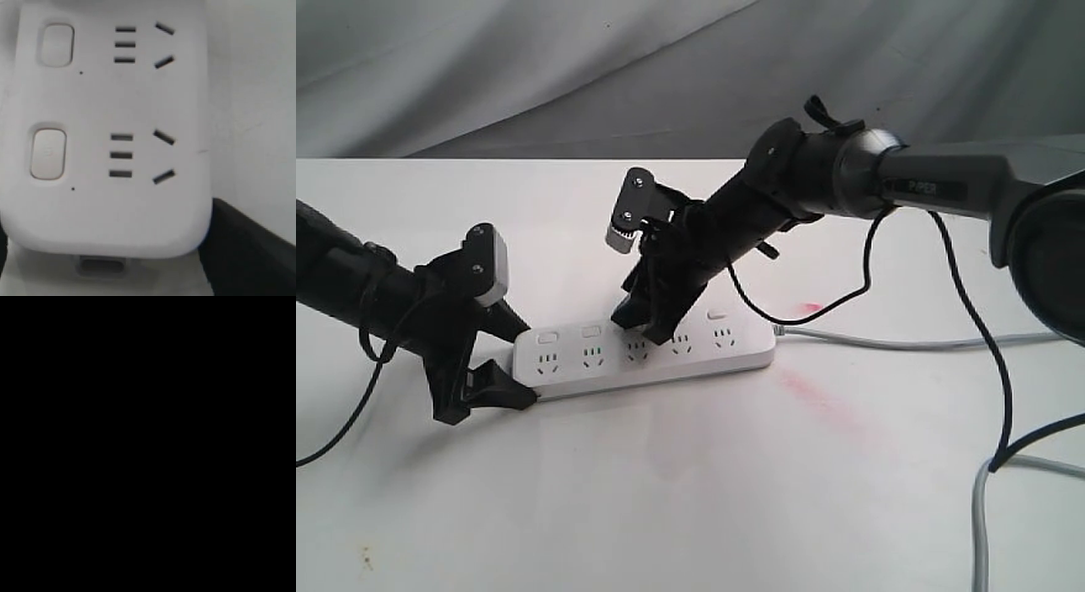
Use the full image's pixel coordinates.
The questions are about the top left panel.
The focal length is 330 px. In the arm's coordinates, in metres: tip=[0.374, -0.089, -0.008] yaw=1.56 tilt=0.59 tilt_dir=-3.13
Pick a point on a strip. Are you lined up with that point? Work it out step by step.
Strip: at (102, 203)
Where the gripper would land: (105, 237)
Offset right in the picture ~ -0.001 m
Offset up in the picture ~ 0.010 m
Picture right, in the arm's axes = (cos(yaw), sin(yaw)) = (cos(1.56), sin(1.56)) = (0.011, 1.000)
Picture up, in the arm's axes = (-sin(yaw), cos(yaw)) = (-1.000, 0.011)
Move = offset right * picture right + offset up * picture up = -0.001 * (0.011, 1.000) + 0.010 * (-1.000, 0.011) = (-0.010, -0.001) m
Goal = tip + move = (0.374, -0.089) + (-0.010, -0.001) = (0.364, -0.090) m
Distance to move = sqrt((-0.010)**2 + (-0.001)**2) = 0.010 m
Lined up (within 0.02 m)? 0.010 < 0.02, so yes
